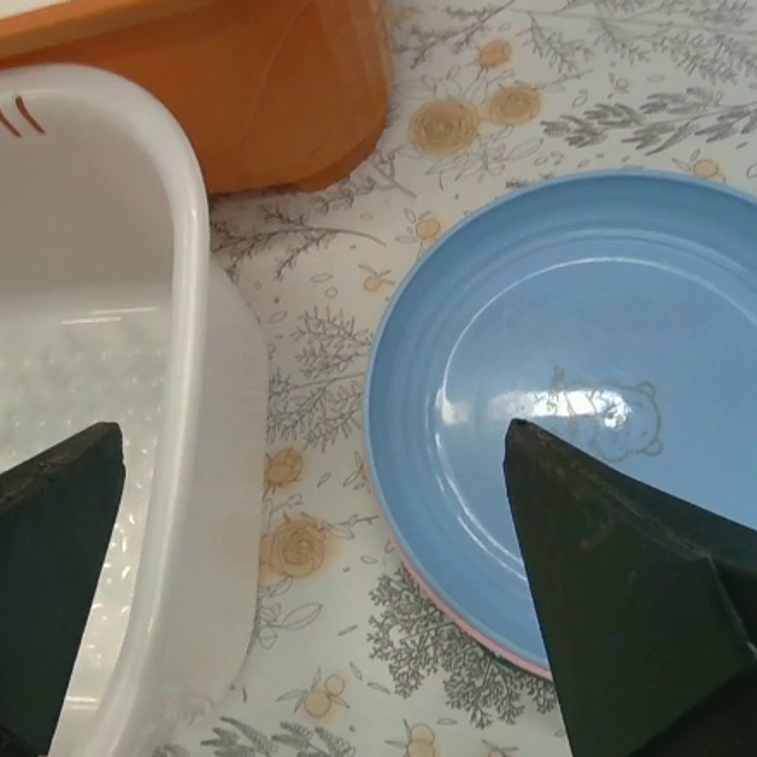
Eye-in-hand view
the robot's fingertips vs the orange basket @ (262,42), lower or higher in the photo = lower
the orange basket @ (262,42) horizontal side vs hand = left
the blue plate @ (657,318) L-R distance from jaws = right 14.2 centimeters
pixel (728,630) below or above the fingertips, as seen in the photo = below
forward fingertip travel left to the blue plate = 11.0 centimeters
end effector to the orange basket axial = 18.7 centimeters
